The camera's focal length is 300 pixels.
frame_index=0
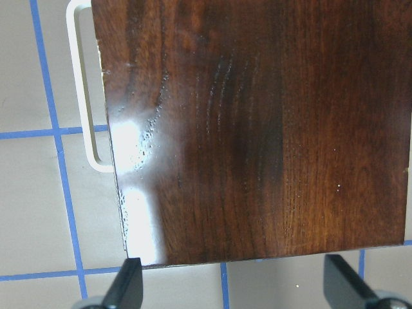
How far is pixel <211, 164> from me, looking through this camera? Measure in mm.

258

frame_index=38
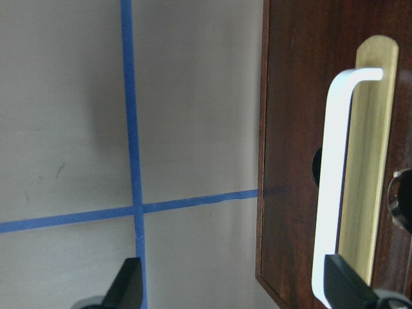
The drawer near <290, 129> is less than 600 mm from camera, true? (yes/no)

Yes

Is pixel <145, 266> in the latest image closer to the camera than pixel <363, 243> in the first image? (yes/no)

No

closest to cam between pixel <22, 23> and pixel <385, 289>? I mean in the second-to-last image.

pixel <22, 23>

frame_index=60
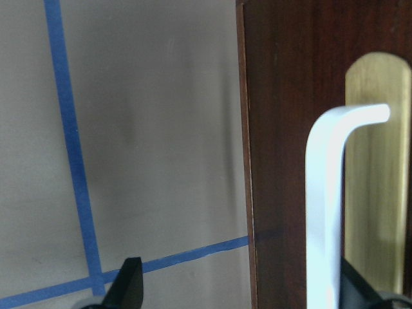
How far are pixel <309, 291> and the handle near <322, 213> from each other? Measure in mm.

38

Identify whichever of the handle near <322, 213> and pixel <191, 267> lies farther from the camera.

pixel <191, 267>

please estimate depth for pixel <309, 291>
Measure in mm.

137

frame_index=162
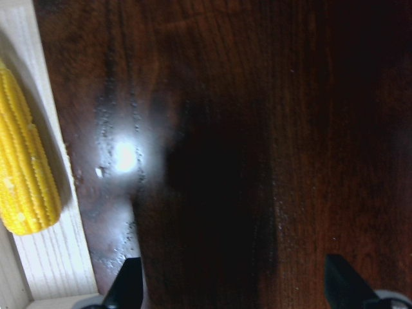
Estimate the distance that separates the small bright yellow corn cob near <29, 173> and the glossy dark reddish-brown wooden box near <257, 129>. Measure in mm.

203

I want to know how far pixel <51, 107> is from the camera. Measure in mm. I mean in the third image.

219

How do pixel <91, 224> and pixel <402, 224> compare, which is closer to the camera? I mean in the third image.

pixel <402, 224>

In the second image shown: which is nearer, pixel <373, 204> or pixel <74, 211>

pixel <373, 204>

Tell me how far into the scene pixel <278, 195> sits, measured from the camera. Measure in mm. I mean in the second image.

322

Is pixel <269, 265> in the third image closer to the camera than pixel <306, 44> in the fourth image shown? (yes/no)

No

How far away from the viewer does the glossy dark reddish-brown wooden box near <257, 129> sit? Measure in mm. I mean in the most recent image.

215

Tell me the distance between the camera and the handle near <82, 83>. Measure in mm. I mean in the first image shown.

291

